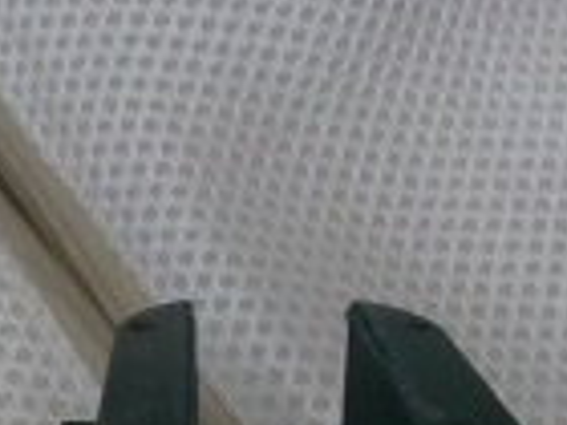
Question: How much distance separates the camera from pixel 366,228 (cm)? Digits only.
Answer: 15.4

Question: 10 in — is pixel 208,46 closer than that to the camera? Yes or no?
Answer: Yes

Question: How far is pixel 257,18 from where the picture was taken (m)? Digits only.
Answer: 0.161

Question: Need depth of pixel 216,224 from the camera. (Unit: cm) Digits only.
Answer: 14.9

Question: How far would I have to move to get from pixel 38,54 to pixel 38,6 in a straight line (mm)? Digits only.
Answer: 9

